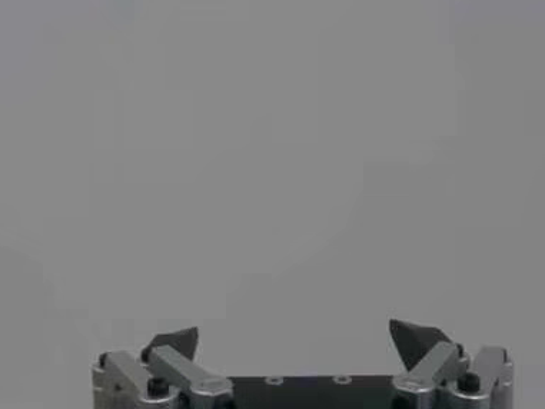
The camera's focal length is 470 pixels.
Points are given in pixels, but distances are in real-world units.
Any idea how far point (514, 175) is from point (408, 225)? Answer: approximately 98 millimetres
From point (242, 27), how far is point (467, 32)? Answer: approximately 186 millimetres
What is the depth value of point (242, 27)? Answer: approximately 402 millimetres
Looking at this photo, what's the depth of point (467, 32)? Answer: approximately 391 millimetres
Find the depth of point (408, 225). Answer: approximately 406 millimetres
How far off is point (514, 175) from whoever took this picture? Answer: approximately 399 millimetres
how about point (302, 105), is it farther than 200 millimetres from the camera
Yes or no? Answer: yes
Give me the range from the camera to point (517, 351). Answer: approximately 416 millimetres
